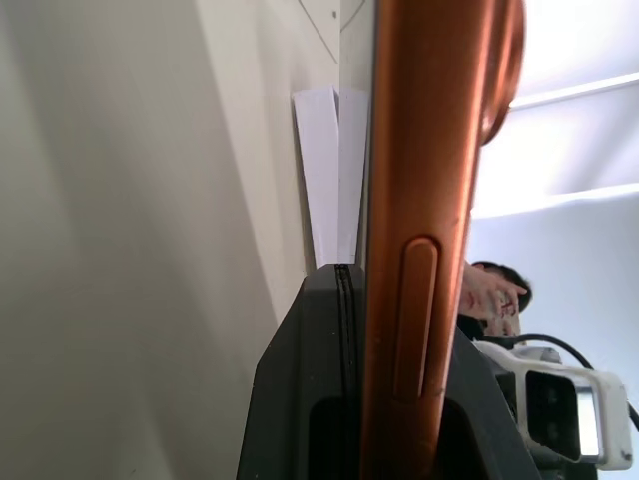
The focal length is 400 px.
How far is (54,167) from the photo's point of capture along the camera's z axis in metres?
0.07

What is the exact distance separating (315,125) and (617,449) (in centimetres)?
22.0

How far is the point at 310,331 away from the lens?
0.219ft

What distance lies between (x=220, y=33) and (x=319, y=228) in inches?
4.08

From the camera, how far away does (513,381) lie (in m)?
0.23

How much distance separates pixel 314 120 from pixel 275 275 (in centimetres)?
9.5

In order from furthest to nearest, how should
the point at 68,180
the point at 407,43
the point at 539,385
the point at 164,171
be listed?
the point at 539,385 > the point at 164,171 > the point at 68,180 > the point at 407,43

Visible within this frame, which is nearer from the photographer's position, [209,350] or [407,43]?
[407,43]

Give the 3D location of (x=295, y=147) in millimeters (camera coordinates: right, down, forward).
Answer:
(-13, -49, 204)

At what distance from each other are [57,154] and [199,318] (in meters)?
0.05

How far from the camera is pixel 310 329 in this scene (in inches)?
2.64

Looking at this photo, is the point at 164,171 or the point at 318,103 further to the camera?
the point at 318,103

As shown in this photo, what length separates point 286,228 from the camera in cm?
17.9

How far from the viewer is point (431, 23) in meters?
0.04

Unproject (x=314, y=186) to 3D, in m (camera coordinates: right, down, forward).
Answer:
(-0.003, -0.030, 0.212)

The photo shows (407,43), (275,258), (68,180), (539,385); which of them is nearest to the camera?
(407,43)

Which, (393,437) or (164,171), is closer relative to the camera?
(393,437)

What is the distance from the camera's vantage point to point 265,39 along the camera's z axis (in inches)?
7.30

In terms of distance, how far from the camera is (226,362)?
0.12m

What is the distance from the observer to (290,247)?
7.15 inches

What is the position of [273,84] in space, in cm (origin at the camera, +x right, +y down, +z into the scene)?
(-2.2, -7.5, 18.6)

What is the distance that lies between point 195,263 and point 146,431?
0.04 m

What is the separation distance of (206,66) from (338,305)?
0.10m
